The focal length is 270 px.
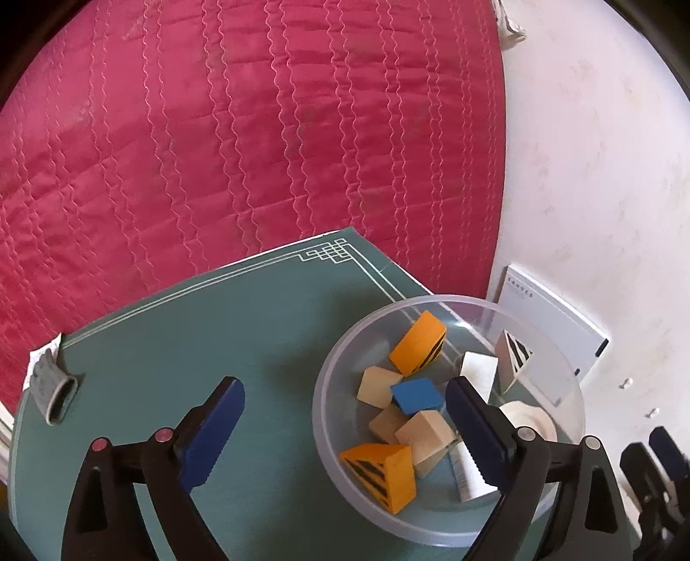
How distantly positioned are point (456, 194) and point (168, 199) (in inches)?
23.21

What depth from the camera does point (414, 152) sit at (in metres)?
0.455

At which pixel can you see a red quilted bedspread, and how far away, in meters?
[216, 151], 0.319 meters

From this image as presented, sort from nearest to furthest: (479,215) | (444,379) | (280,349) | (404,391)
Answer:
(404,391)
(444,379)
(280,349)
(479,215)

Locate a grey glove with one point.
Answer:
(54, 386)

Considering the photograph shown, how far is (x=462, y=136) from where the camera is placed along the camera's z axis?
471mm

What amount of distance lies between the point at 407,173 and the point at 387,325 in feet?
1.212

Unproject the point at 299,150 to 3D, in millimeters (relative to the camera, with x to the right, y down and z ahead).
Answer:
(-75, -248, 375)

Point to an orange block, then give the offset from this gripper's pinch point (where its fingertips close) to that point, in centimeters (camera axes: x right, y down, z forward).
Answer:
(416, 343), offset (6.3, 0.1, 9.9)

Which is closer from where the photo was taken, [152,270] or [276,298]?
[276,298]

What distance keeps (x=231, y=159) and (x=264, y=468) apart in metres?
0.403

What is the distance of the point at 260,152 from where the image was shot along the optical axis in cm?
35.2

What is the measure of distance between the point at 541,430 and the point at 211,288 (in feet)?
1.434

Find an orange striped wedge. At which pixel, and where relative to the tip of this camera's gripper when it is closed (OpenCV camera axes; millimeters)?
[382,473], offset (22, 69, 7)

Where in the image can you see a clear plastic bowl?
[341, 371]

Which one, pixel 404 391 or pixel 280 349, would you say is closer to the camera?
pixel 404 391

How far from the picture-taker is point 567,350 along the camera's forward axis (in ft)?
1.880

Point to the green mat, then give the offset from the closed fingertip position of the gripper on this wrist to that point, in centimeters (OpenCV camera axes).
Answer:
(173, 358), offset (-20.7, 3.2, 13.4)

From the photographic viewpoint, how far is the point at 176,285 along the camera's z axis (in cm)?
38.5

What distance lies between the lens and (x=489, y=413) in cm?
7.9

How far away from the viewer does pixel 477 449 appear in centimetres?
7.6

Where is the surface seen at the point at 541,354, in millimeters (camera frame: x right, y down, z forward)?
(187, 49, 202)

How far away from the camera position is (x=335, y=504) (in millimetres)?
149
